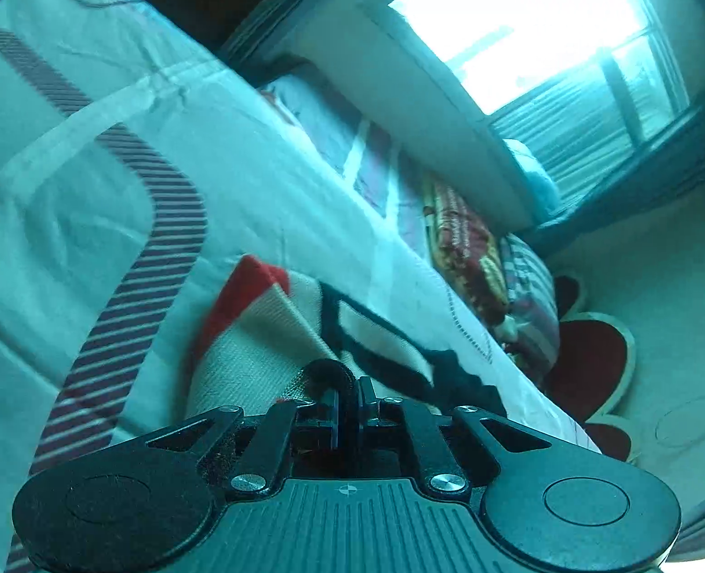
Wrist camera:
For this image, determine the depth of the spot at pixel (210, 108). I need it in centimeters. 19
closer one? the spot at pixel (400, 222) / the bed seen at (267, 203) bed seen at (267, 203)
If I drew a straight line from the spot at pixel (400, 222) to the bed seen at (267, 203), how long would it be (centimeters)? 100
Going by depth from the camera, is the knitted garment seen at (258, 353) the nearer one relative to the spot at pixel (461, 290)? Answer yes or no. yes
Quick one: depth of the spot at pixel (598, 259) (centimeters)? 185
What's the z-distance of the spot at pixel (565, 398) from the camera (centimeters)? 150
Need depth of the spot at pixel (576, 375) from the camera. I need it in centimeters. 152
